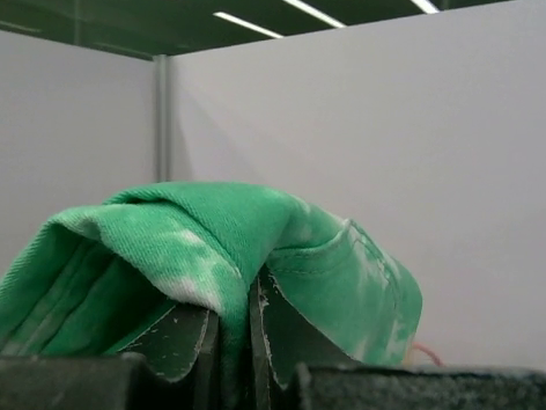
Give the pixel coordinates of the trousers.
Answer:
[226, 236]

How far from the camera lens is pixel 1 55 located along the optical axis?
0.77 m

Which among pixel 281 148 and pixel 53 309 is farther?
pixel 281 148

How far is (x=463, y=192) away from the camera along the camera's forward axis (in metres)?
0.67

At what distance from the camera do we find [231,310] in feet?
0.32

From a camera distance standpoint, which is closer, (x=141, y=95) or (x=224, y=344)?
(x=224, y=344)

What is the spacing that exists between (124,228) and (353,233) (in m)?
0.10

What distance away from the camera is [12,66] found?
2.561ft

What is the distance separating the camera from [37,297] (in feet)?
0.38

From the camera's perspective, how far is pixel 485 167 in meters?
0.65

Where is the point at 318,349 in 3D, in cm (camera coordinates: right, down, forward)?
(0.8, 2.5, 7.9)

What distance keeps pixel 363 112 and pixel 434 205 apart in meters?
0.19

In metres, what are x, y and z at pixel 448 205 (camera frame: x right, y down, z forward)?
(0.259, 0.001, 0.684)

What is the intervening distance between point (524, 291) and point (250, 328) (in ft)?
2.13

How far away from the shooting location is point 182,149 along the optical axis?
3.280 ft

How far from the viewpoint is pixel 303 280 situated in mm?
160

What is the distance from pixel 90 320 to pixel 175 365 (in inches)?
2.68

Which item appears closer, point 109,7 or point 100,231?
point 100,231
